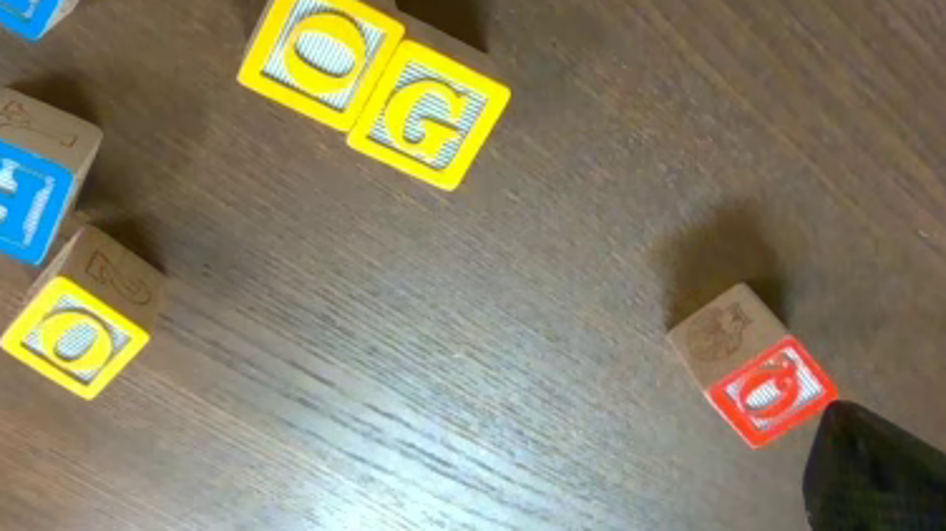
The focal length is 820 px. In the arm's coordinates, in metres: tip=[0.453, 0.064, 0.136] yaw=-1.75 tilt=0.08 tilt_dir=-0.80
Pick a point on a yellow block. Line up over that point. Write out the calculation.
Yellow block: at (436, 106)
Where the gripper would land: (331, 137)
Offset right in the image ≈ 0.025 m
Offset up in the image ≈ 0.009 m
Image right, in the arm's axes = (cos(yaw), sin(yaw)) = (cos(-1.75), sin(-1.75)) = (-0.178, -0.984)
Image up, in the arm's axes = (-sin(yaw), cos(yaw)) = (0.984, -0.178)
Move = offset right · image right + offset up · image up = 0.025 · (-0.178, -0.984) + 0.009 · (0.984, -0.178) = (0.004, -0.026) m
Goal = tip + move = (0.453, 0.064) + (0.004, -0.026) = (0.457, 0.038) m
Distance to move = √(0.004² + (-0.026)²) = 0.026 m
Already lined up (within 0.02 m)? 0.026 ≥ 0.02, so no
